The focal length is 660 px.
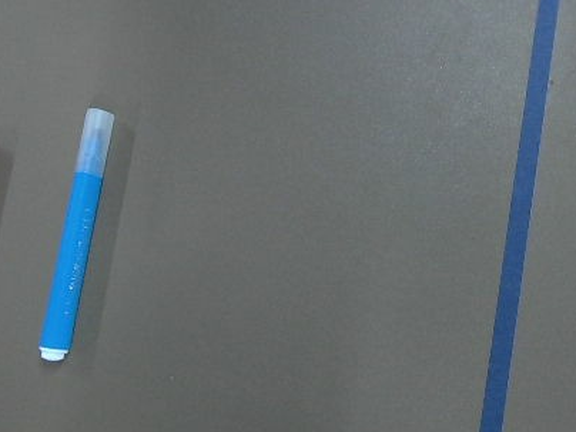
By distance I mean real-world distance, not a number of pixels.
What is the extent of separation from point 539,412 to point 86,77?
293 mm

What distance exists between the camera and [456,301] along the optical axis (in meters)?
0.334

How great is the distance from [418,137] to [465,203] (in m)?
0.042

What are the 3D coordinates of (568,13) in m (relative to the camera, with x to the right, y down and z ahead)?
(0.147, -0.106, 0.355)

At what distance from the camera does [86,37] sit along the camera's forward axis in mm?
366

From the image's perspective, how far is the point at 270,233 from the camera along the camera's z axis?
34.4 centimetres

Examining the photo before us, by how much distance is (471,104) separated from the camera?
35.0cm

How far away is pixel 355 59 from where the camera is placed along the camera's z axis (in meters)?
0.357

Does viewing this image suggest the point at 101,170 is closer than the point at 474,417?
No

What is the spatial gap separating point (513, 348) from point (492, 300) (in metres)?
0.025

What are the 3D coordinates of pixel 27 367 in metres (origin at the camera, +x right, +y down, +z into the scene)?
(-0.137, 0.080, 0.338)

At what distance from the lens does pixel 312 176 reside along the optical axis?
348mm

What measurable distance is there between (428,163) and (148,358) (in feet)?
0.578

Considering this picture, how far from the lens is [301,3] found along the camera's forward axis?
36.3cm

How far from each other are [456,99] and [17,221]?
24.4 centimetres

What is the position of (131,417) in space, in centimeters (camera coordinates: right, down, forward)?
(-8.0, 10.3, 33.1)

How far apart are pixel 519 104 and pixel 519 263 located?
0.082 metres

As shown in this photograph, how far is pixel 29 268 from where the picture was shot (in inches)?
13.65

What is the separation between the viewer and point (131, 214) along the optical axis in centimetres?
34.9

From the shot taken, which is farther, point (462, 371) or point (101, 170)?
point (101, 170)
